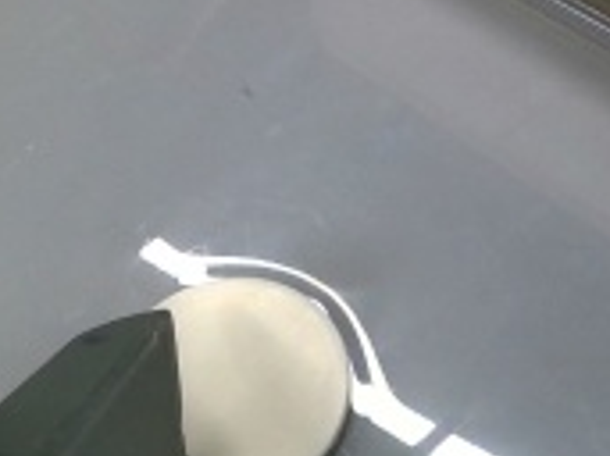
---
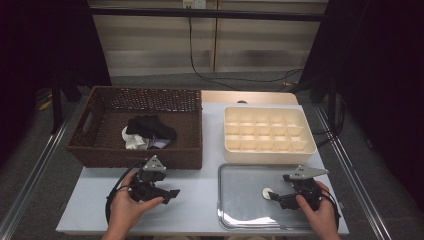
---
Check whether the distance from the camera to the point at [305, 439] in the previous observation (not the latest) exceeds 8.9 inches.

nope

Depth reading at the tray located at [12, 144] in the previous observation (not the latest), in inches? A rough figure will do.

6 inches

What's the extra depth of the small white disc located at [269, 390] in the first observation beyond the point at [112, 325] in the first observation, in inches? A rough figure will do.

1 inch

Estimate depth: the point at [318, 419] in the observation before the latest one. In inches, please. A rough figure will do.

4 inches

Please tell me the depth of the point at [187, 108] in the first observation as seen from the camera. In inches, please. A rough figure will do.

6 inches

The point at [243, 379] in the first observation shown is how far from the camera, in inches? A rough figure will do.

4 inches

